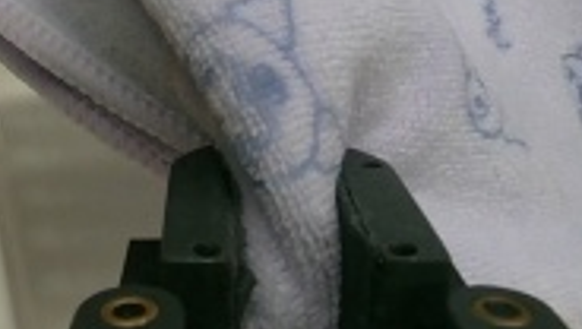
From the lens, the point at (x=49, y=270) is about 7.6 inches away.
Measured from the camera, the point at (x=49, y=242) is 7.8 inches away.
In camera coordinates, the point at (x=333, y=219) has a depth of 3.7 inches.
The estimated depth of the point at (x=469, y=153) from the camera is 5.7 inches.
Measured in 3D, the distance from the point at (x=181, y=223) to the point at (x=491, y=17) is 4.5 inches.
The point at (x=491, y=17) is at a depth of 6.7 inches.
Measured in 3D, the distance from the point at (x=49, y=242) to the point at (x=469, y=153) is 4.8 inches.
